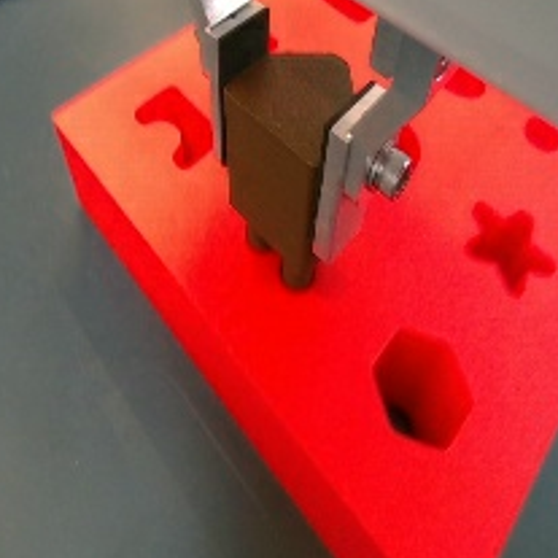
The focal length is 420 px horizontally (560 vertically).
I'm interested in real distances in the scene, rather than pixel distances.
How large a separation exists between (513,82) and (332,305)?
108 mm

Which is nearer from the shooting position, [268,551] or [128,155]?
[268,551]

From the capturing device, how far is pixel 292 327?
6.31 inches

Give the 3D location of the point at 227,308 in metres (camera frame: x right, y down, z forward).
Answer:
(-0.020, 0.008, 0.162)

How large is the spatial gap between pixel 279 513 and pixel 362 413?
0.189ft

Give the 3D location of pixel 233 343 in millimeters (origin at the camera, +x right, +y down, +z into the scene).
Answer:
(-17, 18, 155)

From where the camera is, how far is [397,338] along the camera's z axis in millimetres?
167

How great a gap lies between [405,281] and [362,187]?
0.072 meters

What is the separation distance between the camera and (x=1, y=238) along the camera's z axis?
8.83 inches

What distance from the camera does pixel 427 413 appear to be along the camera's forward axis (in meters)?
0.184

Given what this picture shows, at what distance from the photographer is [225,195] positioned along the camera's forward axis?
186mm

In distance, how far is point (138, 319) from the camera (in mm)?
211

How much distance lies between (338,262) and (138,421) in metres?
0.104

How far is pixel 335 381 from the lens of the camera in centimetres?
15.3

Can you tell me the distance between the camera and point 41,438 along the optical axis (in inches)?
7.14

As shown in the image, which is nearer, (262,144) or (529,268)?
(262,144)

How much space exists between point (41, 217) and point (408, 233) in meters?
0.198

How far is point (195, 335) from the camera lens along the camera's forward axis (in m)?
0.179

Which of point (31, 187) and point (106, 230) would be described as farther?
point (31, 187)

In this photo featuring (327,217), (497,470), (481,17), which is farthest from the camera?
(497,470)

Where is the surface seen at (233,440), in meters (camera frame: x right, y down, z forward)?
(-0.021, 0.054, 0.190)

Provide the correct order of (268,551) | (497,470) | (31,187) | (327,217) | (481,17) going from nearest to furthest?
(481,17) < (327,217) < (497,470) < (268,551) < (31,187)

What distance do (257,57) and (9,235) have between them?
173 millimetres
